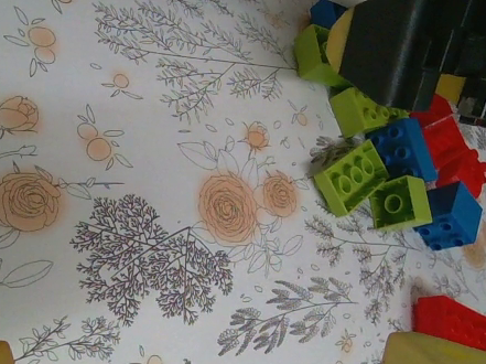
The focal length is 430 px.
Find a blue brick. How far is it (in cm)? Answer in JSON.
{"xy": [400, 145], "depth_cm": 30.7}
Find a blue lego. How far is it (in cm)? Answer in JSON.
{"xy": [456, 212], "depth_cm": 30.7}
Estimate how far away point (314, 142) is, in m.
0.293
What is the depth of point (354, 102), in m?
0.297
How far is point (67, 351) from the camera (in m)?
0.174
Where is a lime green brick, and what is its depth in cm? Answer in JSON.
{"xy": [348, 181], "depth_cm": 28.1}
